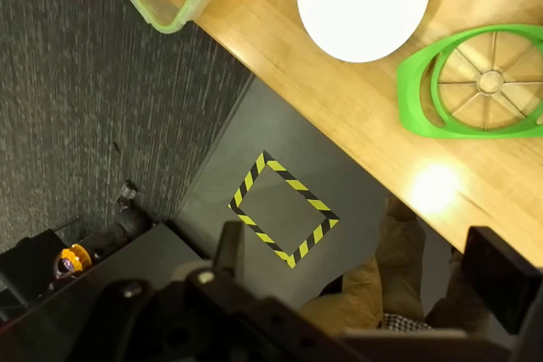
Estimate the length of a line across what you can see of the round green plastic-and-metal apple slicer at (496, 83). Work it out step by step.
True size ≈ 11.9 cm
Edge pixels: (494, 25), (498, 137)
Size in the image = √((498 − 494)² + (137 − 25)²) = 112 px
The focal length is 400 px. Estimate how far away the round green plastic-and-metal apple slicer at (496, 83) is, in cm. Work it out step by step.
Depth = focal length × true size / size in the image = 400 × 11.9 / 112 = 42.5 cm
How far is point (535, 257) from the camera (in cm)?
50.9
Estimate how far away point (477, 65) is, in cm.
44.9
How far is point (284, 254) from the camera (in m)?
2.208
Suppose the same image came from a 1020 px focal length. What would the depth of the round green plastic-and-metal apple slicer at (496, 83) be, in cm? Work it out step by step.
Depth = focal length × true size / size in the image = 1020 × 11.9 / 112 = 108.4 cm
